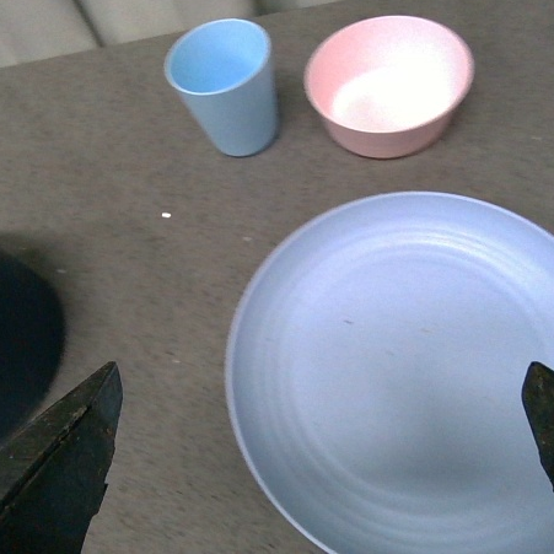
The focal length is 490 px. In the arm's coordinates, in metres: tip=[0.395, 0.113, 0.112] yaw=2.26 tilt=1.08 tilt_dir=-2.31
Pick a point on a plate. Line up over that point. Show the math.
Plate: pixel (388, 332)
Where the gripper would land: (370, 489)
Error right in the image: about 0.019 m
Error up in the image: about 0.089 m
Image right, in the arm's axes = (cos(yaw), sin(yaw)) = (cos(2.26), sin(2.26)) = (-0.636, 0.772)
Image up, in the arm's axes = (-sin(yaw), cos(yaw)) = (-0.772, -0.636)
Move = error right * image right + error up * image up = 0.019 * (-0.636, 0.772) + 0.089 * (-0.772, -0.636) = (-0.081, -0.042) m
Target = tip + move = (0.395, 0.113) + (-0.081, -0.042) = (0.314, 0.071) m
Distance to move = sqrt((-0.081)^2 + (-0.042)^2) = 0.091 m
Lined up already (within 0.02 m)? 0.091 >= 0.02, so no
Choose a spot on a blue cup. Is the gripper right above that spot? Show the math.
Blue cup: pixel (219, 63)
Where the gripper would land: (370, 489)
Error right in the image: about -0.085 m
Error up in the image: about 0.299 m
Image right, in the arm's axes = (cos(yaw), sin(yaw)) = (cos(2.26), sin(2.26)) = (-0.636, 0.772)
Image up, in the arm's axes = (-sin(yaw), cos(yaw)) = (-0.772, -0.636)
Move = error right * image right + error up * image up = -0.085 * (-0.636, 0.772) + 0.299 * (-0.772, -0.636) = (-0.177, -0.256) m
Target = tip + move = (0.395, 0.113) + (-0.177, -0.256) = (0.218, -0.143) m
Distance to move = sqrt((-0.177)^2 + (-0.256)^2) = 0.311 m
Lined up (within 0.02 m)? 0.311 >= 0.02, so no
